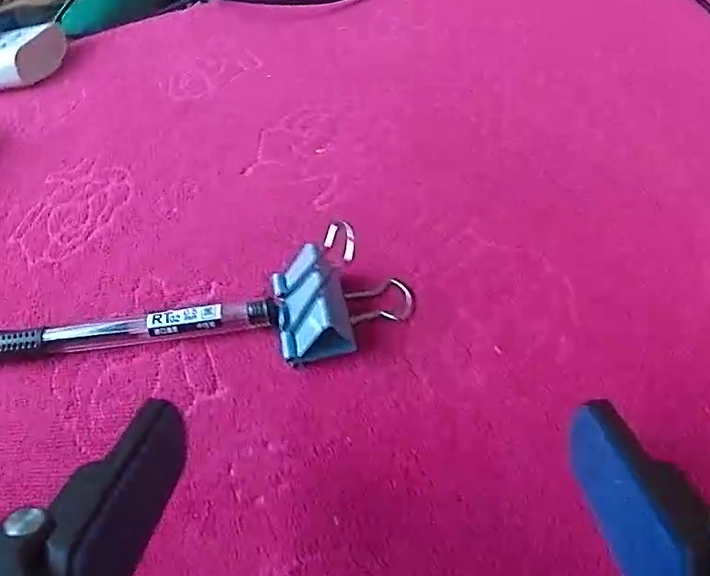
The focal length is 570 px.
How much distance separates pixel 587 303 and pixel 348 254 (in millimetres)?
80

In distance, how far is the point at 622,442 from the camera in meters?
0.091

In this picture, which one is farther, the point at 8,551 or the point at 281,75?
the point at 281,75

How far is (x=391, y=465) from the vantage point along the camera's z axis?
142 mm

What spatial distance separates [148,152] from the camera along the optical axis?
247mm

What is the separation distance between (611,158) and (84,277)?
21.0cm

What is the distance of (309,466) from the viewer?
0.145 metres

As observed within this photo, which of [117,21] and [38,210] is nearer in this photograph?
[38,210]

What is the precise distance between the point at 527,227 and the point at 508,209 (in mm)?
11

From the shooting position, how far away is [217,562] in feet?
0.428

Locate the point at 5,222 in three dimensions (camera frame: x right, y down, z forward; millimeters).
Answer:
(-168, -29, 233)

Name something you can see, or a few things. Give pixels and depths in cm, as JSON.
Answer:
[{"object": "pen", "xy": [90, 338], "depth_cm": 17.5}]

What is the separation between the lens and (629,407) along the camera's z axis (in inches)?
5.51

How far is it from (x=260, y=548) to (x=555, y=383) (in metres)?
0.090

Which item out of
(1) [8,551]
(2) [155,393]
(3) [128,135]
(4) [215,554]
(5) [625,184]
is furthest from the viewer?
(3) [128,135]

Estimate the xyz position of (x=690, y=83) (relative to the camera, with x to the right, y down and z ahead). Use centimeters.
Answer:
(16.3, -9.8, 22.7)

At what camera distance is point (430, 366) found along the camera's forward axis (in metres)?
0.159

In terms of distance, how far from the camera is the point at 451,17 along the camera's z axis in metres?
0.290
